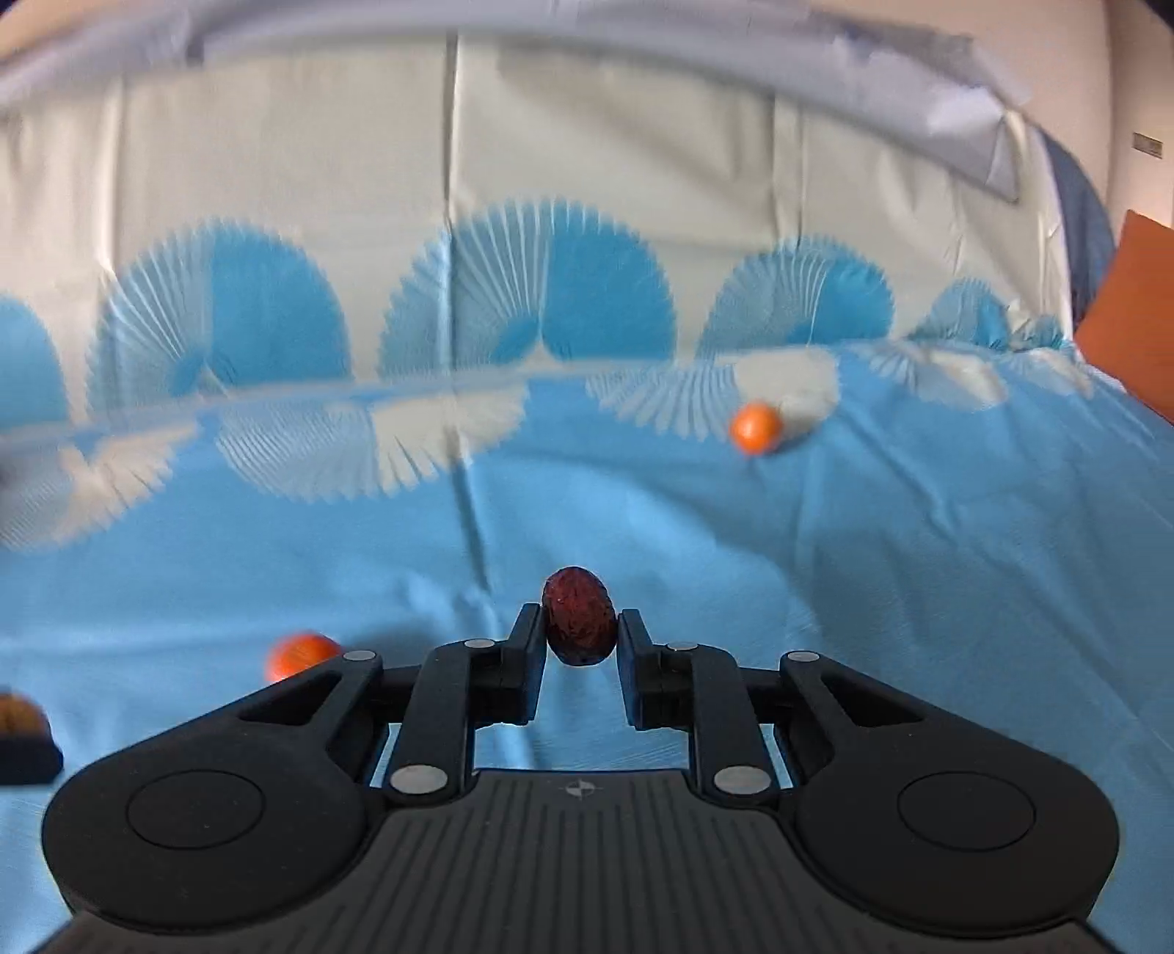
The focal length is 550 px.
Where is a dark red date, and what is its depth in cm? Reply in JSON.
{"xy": [580, 613], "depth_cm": 12.9}
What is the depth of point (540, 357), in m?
0.476
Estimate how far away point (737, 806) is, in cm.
5.4
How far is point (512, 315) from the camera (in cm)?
45.3
